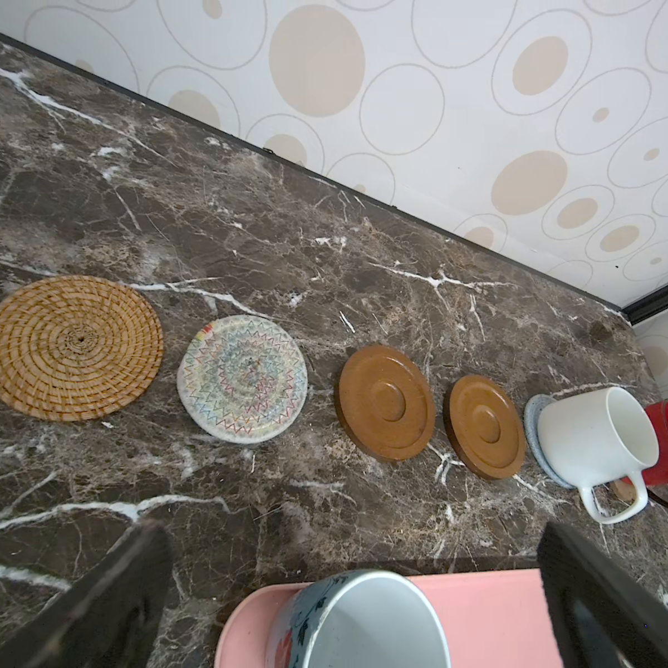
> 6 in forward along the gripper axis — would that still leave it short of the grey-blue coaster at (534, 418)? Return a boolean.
True
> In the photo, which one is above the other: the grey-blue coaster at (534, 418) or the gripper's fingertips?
The grey-blue coaster at (534, 418)
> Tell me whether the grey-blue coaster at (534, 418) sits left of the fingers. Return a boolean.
False
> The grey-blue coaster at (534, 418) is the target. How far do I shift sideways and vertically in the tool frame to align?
Right: 8.9 in and down: 8.2 in
